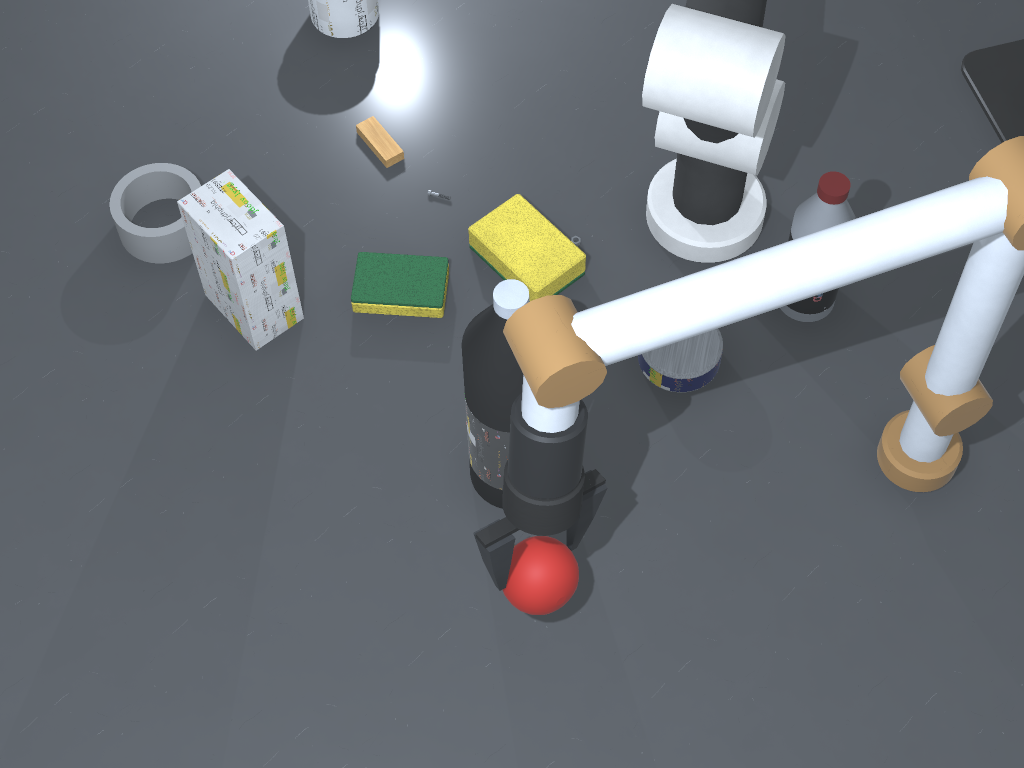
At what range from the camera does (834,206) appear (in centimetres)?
156.1

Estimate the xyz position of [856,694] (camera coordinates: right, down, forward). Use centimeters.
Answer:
(31.6, 28.5, 149.2)

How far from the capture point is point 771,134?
5.409 ft

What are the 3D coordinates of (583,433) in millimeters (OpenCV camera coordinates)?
(57, 40, 1307)

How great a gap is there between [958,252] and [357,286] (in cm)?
64.3

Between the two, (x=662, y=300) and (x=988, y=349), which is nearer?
(x=662, y=300)

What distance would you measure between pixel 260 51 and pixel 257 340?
413mm

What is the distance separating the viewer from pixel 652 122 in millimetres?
1843

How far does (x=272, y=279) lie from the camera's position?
162.0cm

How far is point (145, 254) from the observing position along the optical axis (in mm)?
1737

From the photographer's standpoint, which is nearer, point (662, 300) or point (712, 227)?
point (662, 300)

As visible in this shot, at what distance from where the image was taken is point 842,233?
1.234m

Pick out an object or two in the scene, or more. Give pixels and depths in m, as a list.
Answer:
- box (242, 258): 1.561 m
- block (380, 141): 1.816 m

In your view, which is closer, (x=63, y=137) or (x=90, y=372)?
(x=90, y=372)

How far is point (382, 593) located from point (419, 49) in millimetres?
689

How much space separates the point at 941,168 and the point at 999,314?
0.489 meters

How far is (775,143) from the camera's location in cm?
182.6

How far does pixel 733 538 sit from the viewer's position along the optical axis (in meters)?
1.575
